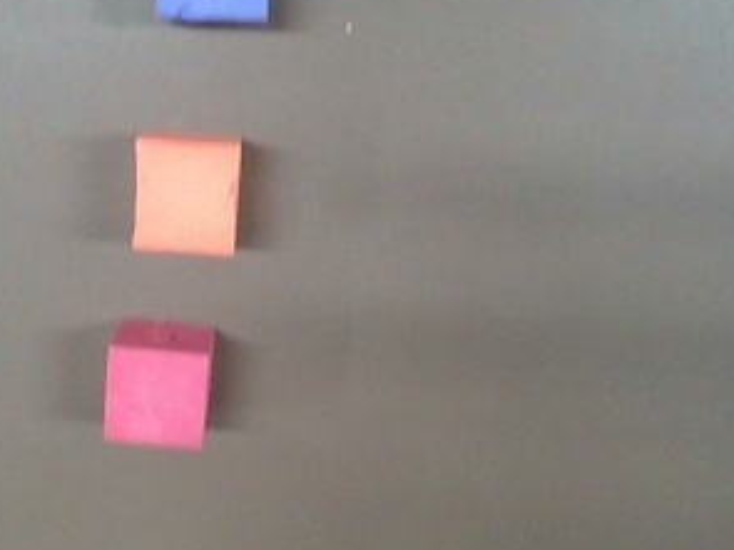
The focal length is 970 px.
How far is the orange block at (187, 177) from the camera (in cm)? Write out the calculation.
Real size ~ 6.7 cm
Endpoints: (184, 251), (190, 134)
Size in the image = sqrt((190 - 184)**2 + (251 - 134)**2) = 117 px
Distance from the camera = focal length * real size / size in the image = 970 * 6.7 / 117 = 55.5 cm
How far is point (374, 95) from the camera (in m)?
0.597
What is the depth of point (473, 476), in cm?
64.5
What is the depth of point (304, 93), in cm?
59.6
